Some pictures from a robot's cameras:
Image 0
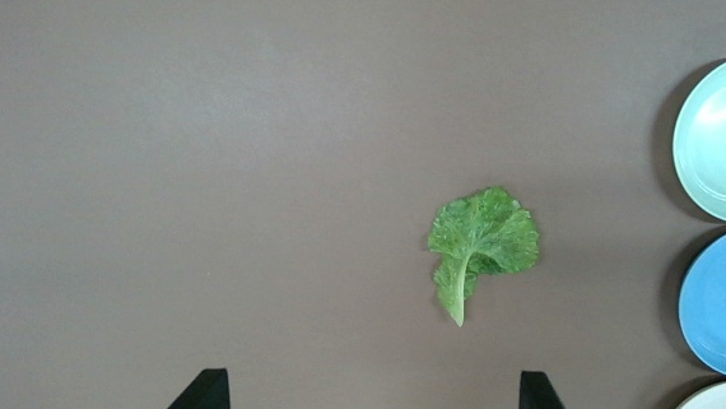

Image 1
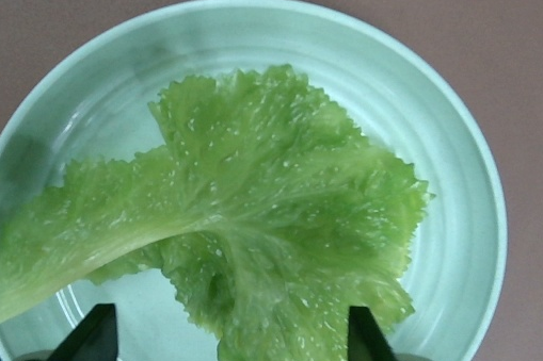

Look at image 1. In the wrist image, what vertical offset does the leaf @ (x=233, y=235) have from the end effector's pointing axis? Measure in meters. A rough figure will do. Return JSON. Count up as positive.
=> {"up_m": 0.04}
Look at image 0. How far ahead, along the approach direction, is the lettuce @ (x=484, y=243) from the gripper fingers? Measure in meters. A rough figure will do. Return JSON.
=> {"estimate_m": 0.44}
